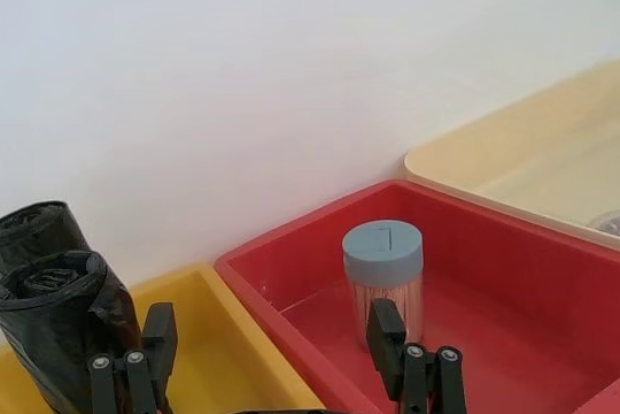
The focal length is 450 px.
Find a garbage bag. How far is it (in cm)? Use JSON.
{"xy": [43, 229], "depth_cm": 21.7}
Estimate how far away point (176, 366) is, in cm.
35.9
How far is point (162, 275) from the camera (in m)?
0.344
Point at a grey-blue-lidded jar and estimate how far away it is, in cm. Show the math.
Position in the image: (381, 250)
Opposite edges: (350, 283), (420, 279)
Size in pixels = sqrt((420 - 350)^2 + (283 - 279)^2) = 70 px
True size: about 4.4 cm
Depth = focal length * true size / size in pixels = 450 * 4.4 / 70 = 28.3 cm
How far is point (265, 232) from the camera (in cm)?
37.9
